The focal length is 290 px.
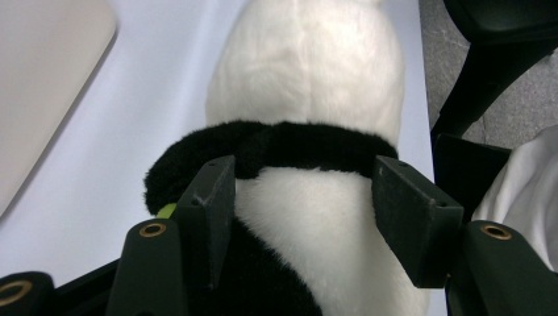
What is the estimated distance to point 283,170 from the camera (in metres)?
0.117

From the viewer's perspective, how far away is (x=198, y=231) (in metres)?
0.068

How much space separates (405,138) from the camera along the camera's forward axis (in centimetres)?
25.2

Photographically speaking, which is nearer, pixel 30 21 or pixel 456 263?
pixel 456 263

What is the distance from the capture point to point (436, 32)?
113.7 cm

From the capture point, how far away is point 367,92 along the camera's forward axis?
0.152 meters

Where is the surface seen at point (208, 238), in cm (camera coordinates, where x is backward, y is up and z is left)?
(-6.9, -2.0, 1.7)

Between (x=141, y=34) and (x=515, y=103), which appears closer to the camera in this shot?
(x=141, y=34)

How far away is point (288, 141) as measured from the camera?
0.381 feet

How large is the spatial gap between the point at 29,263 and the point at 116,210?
0.072m

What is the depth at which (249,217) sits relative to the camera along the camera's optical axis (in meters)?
0.100

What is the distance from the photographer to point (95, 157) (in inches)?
9.78

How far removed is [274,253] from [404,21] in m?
0.301

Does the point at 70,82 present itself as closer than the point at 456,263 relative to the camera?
No

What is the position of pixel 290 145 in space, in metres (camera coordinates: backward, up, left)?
(-0.116, 0.005, -0.005)

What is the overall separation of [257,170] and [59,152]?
0.745 ft

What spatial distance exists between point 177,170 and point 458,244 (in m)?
0.101

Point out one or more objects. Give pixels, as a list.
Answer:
- panda (309, 66)
